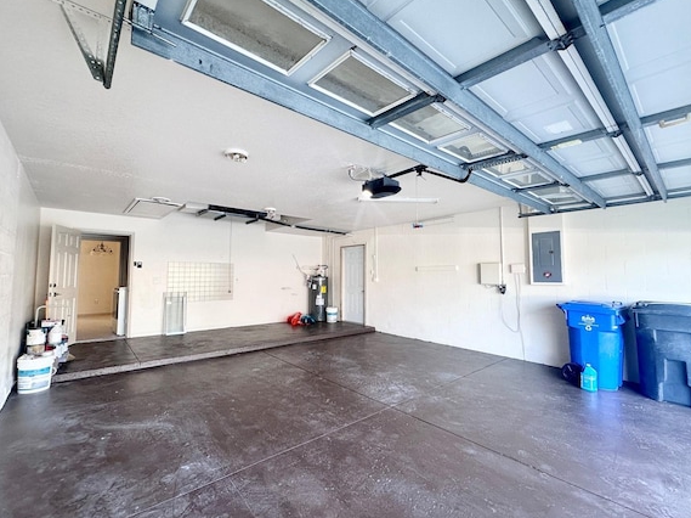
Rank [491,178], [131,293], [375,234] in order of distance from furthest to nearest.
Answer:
[375,234] → [131,293] → [491,178]

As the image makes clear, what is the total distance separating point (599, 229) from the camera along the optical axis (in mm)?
4357

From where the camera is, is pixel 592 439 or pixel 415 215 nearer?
pixel 592 439

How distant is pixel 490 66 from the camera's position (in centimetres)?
167

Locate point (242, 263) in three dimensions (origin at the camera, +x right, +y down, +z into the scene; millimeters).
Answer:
(-2509, 99, 7579)

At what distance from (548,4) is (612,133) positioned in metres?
1.56

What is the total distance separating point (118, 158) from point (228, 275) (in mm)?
4448

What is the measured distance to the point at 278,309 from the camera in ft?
26.9

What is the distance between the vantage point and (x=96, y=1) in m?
1.34

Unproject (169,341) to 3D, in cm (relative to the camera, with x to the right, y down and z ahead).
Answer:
(-325, 151, 579)

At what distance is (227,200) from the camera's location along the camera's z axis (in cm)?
497

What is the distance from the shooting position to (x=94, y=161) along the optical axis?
3.24 meters

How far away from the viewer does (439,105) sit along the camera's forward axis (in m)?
1.94

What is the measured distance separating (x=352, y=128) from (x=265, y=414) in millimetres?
2714

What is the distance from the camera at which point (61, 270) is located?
5.10 m

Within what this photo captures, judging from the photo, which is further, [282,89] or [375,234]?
[375,234]

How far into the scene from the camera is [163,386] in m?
3.75

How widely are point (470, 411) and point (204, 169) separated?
3.83m

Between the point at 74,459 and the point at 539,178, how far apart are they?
4.97m

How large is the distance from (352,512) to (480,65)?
261 cm

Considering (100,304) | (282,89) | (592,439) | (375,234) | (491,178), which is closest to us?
(282,89)

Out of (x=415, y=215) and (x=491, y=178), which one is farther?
(x=415, y=215)

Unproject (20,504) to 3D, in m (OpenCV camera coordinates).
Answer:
(-1.89, 1.42, 1.84)
